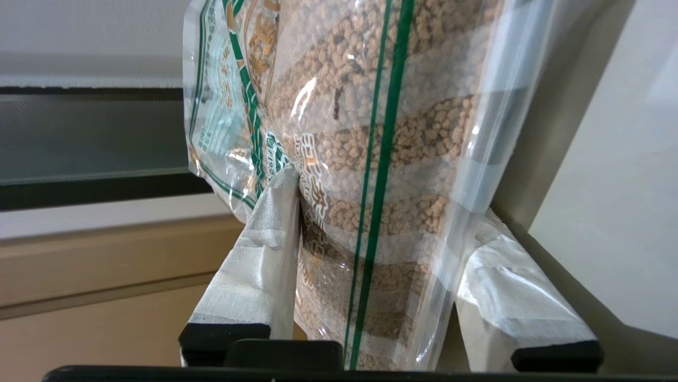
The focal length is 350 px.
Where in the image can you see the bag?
(381,158)

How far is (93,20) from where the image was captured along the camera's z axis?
0.316 m
